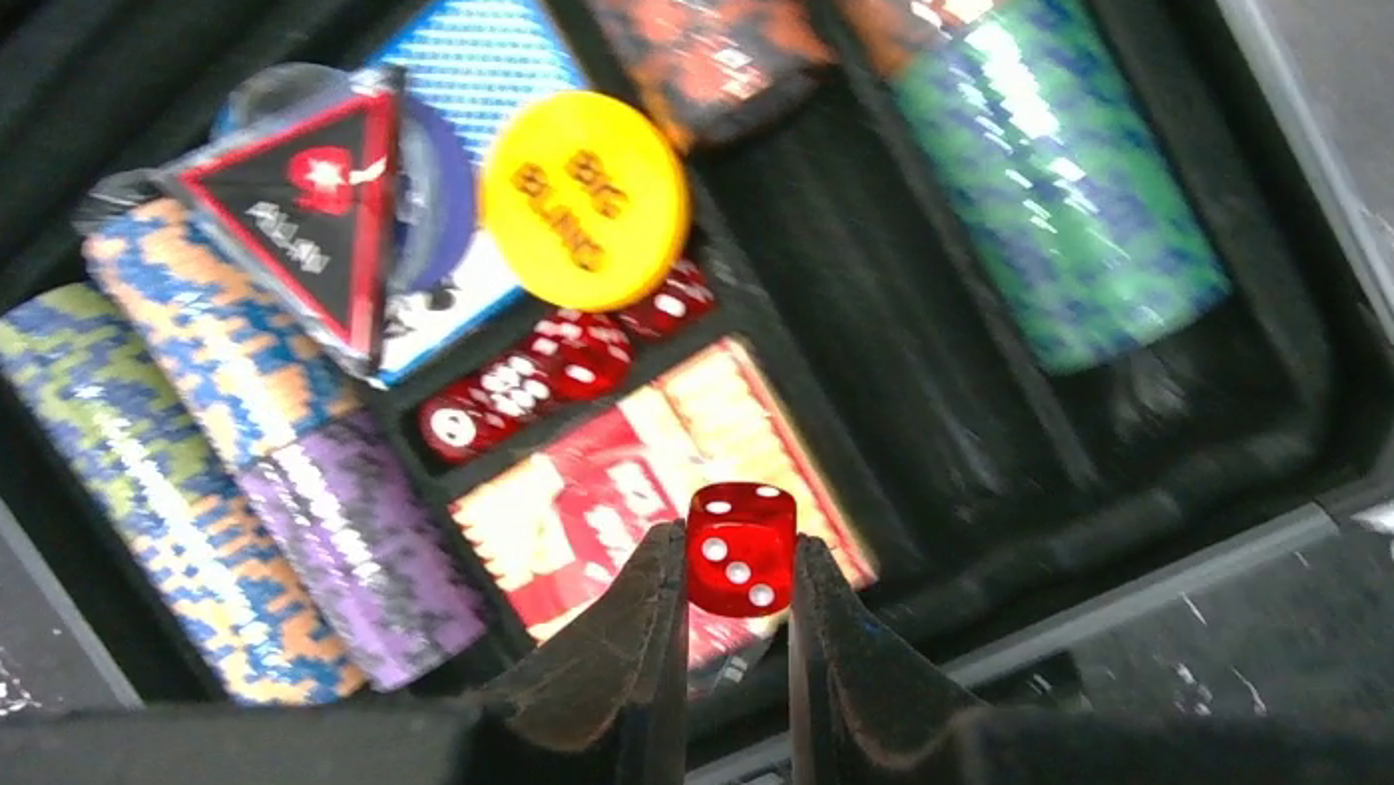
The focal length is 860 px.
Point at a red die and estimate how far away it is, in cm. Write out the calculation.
Pixel: (741, 517)
Edges: (738, 617), (743, 483)
Apparent size = √((743 − 738)² + (617 − 483)²) = 134 px
Physical size ≈ 2.2 cm
Distance from the camera = focal length × physical size ÷ apparent size = 860 × 2.2 ÷ 134 = 14.1 cm
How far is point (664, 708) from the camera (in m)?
0.08
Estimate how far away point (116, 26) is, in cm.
18.4
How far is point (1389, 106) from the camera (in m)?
0.18
